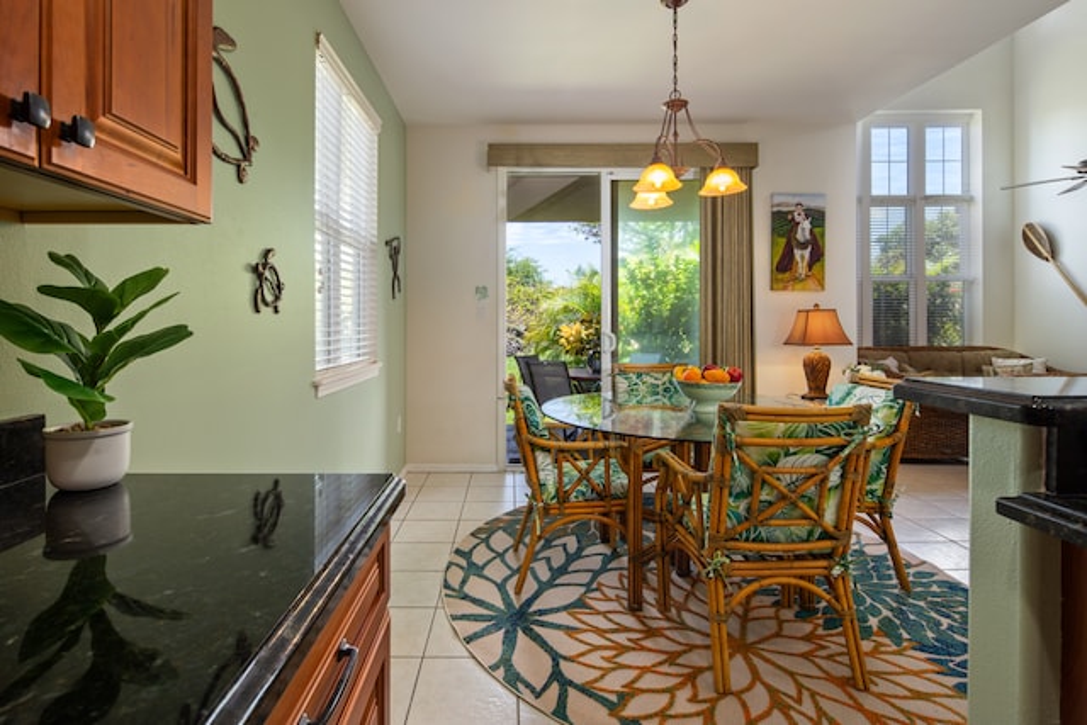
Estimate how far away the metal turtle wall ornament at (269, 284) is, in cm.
189.3
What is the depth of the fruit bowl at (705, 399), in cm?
238.1
